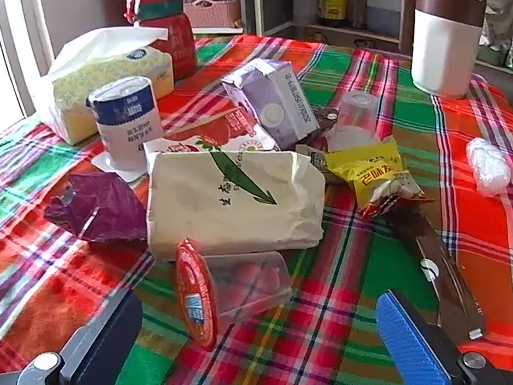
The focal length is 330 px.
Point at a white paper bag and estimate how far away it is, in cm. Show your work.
Pixel: (245, 202)
Endpoints: (148, 206), (323, 200)
Size in pixels = √((323 − 148)² + (206 − 200)²) = 175 px
Actual size ≈ 8.7 cm
Depth = focal length × actual size / size in pixels = 330 × 8.7 / 175 = 16.4 cm
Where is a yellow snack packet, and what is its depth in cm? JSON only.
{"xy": [374, 171], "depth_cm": 17.7}
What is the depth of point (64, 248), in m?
0.180
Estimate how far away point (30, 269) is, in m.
0.166
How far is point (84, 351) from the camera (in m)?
0.073
